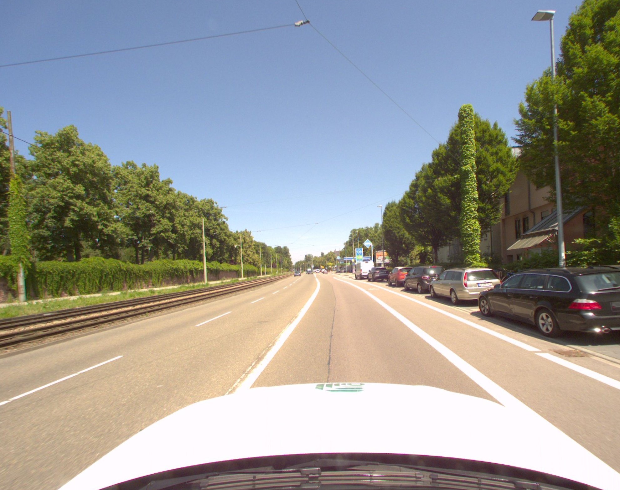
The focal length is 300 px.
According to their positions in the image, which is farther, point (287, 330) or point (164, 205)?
point (164, 205)

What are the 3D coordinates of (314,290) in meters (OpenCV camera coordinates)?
(0.44, 3.29, 21.69)

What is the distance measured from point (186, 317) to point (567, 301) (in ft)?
36.4

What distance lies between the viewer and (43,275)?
2355 centimetres

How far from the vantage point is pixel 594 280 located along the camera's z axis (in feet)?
20.7

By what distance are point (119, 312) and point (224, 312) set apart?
5669mm

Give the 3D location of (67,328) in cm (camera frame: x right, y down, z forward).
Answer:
(-735, 255, 984)

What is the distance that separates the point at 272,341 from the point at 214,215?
62394 millimetres

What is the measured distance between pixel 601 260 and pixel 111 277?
114 feet

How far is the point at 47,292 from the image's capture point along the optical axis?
23840 mm

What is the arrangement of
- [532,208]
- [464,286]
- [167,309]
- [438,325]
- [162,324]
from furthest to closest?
[532,208]
[167,309]
[464,286]
[162,324]
[438,325]

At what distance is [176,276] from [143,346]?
3678 cm

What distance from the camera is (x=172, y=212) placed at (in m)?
43.3

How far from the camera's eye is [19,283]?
2152 cm

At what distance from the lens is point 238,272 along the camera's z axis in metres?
73.4

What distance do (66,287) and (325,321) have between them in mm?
25603

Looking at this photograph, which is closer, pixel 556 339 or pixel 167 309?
pixel 556 339

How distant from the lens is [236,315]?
425 inches

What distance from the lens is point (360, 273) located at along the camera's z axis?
41.9 metres

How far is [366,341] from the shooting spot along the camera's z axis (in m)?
6.18

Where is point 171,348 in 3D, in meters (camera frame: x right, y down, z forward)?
(-2.77, 2.09, 6.31)

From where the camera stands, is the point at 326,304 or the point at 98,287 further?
the point at 98,287

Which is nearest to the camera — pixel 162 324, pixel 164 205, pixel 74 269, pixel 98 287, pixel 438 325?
pixel 438 325
